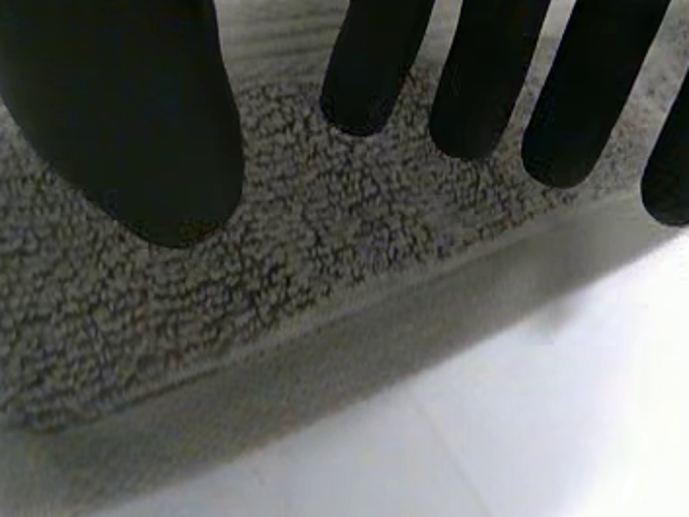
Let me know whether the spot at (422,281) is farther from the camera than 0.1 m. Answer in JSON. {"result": true}
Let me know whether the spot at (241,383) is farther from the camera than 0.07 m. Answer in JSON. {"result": true}
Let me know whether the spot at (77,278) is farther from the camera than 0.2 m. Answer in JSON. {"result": false}
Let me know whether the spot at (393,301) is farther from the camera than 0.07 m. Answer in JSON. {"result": true}
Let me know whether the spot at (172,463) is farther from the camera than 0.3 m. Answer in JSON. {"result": false}
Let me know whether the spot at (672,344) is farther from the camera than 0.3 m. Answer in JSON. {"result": false}
